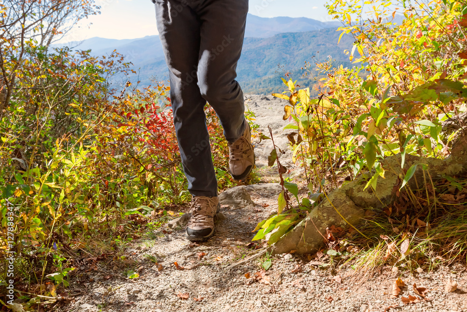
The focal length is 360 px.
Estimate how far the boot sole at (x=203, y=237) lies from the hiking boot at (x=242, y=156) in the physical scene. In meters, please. About 0.377 m
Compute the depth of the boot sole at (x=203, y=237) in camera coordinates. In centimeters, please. About 132.7 cm
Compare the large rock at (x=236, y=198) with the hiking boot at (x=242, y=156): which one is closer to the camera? The hiking boot
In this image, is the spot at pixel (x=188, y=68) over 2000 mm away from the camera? Nope
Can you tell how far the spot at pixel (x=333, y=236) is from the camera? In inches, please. About 44.0 in
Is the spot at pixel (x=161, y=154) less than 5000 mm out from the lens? Yep
